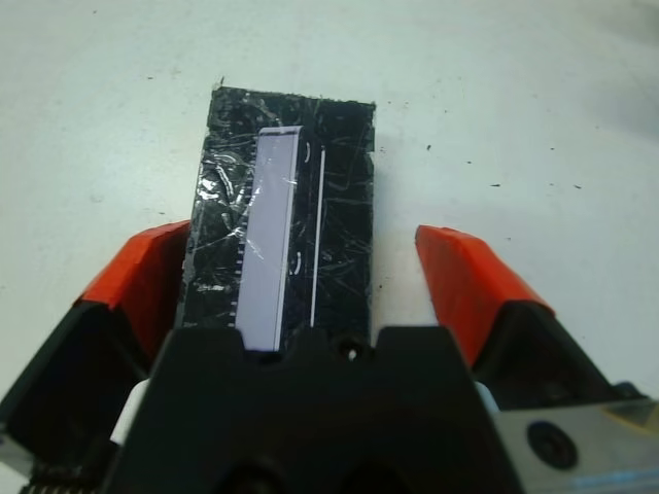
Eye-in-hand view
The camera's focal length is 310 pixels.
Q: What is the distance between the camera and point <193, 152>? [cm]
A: Its depth is about 13.4 cm.
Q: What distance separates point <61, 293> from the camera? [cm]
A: About 11.6 cm from the camera.
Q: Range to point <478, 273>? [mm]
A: Roughly 85 mm from the viewpoint.
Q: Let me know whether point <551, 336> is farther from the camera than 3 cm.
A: Yes.
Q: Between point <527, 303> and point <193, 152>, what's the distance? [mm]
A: Best guess: 131 mm.
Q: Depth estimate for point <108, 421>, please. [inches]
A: Roughly 2.9 in from the viewpoint.
